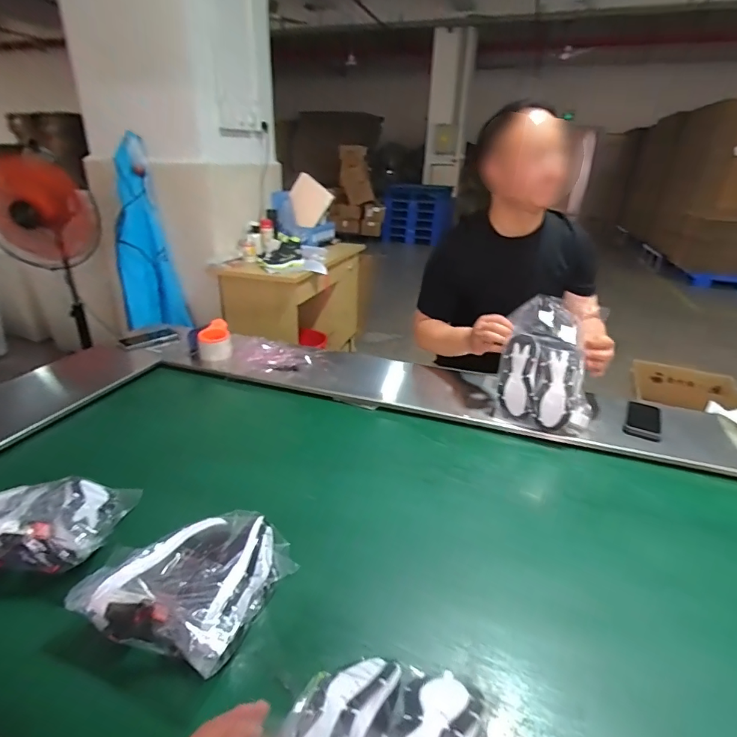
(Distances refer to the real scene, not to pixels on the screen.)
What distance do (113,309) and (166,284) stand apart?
0.927ft

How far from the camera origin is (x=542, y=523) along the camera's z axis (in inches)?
31.19

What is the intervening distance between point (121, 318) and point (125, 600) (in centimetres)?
210.4

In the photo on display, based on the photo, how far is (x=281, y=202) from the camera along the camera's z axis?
256.1cm

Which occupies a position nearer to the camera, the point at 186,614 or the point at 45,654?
the point at 186,614

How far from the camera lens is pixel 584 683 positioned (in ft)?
2.240

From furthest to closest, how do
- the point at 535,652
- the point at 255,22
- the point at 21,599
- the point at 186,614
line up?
1. the point at 255,22
2. the point at 535,652
3. the point at 21,599
4. the point at 186,614

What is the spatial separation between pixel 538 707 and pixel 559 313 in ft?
2.335

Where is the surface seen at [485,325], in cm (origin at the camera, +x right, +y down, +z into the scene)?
(26.5, -9.8, 100.4)

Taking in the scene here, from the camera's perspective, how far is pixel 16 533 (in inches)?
23.18

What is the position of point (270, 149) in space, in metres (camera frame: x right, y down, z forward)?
(-0.530, -1.179, 2.385)

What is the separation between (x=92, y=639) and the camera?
0.531 m

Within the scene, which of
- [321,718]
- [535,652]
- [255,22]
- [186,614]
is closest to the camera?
[321,718]

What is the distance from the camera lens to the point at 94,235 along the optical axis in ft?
6.520

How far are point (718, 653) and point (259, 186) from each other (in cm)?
252.4

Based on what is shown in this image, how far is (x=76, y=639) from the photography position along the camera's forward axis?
1.769 ft

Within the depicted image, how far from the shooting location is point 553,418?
940 millimetres

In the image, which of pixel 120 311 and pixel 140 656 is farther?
pixel 120 311

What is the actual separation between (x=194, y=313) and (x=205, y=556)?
6.385 ft

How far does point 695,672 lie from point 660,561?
148 mm

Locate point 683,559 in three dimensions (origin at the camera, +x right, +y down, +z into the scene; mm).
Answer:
(500, 304, 702)

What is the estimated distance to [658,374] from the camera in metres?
1.685

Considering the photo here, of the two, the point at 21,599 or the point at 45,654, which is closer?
the point at 45,654
